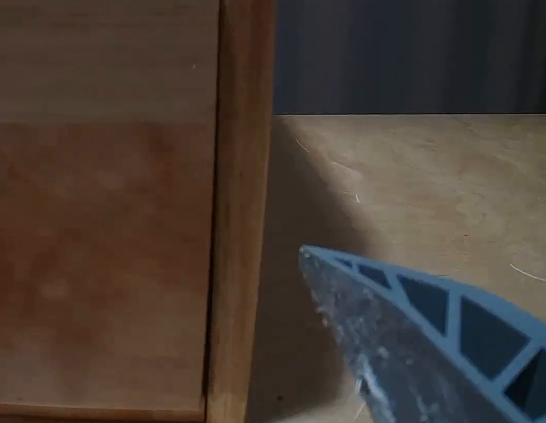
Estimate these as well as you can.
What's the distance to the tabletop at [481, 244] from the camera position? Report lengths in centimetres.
I'd estimate 31.6 cm.
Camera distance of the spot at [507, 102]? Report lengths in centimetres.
Its depth is about 108.6 cm.
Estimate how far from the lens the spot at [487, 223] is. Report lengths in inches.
Maybe 13.4 in.
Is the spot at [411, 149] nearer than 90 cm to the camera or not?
Yep
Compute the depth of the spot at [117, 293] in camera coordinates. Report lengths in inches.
It's 5.7 in away.
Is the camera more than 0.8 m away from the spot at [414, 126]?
Nope
